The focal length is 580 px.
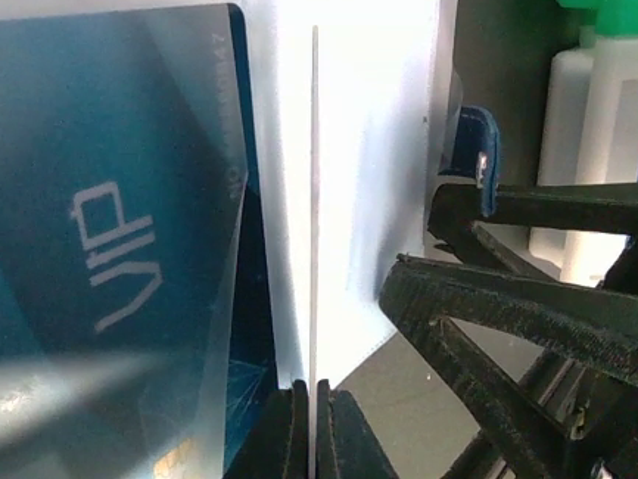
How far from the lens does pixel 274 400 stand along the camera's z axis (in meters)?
0.086

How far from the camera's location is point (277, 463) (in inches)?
2.61

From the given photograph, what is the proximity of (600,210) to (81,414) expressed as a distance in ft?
0.463

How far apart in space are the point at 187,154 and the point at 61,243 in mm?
24

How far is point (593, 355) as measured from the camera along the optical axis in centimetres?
11.7

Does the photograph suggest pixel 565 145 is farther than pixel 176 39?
Yes

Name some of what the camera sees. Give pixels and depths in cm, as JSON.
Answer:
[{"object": "blue card marked VIP", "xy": [56, 288], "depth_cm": 7.1}, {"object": "white bin", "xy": [601, 111], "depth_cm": 23.1}]

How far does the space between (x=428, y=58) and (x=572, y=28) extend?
17.2cm

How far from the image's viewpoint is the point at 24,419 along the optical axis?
0.073 metres

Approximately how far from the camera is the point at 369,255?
0.475 feet

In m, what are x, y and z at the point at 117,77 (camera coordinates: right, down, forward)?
(-0.025, -0.020, 0.071)

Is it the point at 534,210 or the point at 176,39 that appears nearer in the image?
the point at 176,39

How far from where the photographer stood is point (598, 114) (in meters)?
0.232

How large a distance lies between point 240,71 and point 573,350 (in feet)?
0.282

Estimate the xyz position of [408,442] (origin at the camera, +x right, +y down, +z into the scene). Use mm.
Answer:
(34, 77, 224)

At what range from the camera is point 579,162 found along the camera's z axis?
24.4 centimetres

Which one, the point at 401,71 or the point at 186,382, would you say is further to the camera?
the point at 401,71

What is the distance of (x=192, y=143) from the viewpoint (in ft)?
0.282
